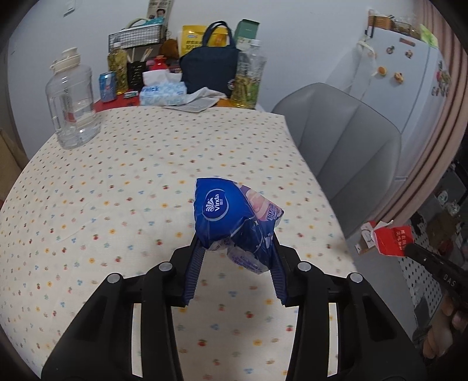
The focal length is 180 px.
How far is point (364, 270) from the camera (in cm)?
94.5
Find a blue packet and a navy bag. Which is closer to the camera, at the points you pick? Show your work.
Blue packet: at (234, 219), depth: about 9.6 cm
Navy bag: at (207, 66), depth: about 49.3 cm
Compare the depths: 9.6 < 49.3
Closer to the camera: blue packet
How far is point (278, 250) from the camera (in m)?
0.091
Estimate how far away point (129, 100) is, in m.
0.509
